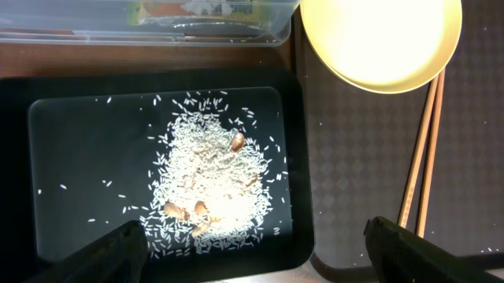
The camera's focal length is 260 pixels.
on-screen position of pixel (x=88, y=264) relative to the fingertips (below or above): below
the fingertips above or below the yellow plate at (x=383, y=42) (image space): below
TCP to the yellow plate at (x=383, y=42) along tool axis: 0.238 meters
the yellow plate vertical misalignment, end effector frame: 0.047 meters up
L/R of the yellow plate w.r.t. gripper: right
